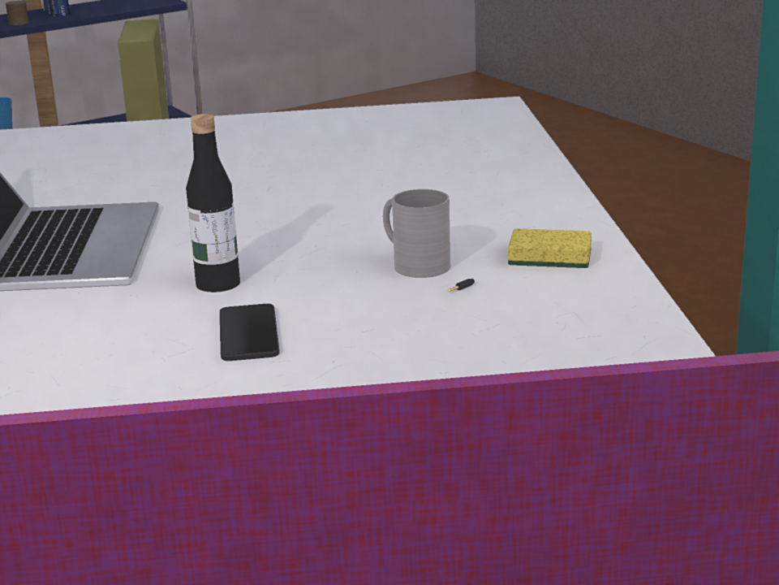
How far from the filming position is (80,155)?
2339 millimetres

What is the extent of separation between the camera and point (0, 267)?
1832 mm

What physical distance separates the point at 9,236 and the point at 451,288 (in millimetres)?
679

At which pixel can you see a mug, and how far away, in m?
(419,232), 1.753 m

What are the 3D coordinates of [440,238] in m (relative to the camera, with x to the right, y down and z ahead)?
(0.068, -0.072, 1.765)

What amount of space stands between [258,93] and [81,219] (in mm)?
3582

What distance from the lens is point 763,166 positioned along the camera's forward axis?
3.03 meters

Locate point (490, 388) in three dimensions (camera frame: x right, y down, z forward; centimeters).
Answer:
(9.4, 8.9, 122.6)

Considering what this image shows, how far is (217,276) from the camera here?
1751mm

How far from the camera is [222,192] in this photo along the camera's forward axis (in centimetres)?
171.2

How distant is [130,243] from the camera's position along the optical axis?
1903 mm

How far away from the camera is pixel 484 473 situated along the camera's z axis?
1262 millimetres

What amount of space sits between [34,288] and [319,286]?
0.39m

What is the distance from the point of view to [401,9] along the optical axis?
5747mm

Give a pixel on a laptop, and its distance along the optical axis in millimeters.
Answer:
(71, 243), 1909 millimeters

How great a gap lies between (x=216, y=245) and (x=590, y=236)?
1.679ft

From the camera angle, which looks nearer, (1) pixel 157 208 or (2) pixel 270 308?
(2) pixel 270 308

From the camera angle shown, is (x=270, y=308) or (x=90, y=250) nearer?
(x=270, y=308)

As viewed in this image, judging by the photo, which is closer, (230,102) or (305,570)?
(305,570)
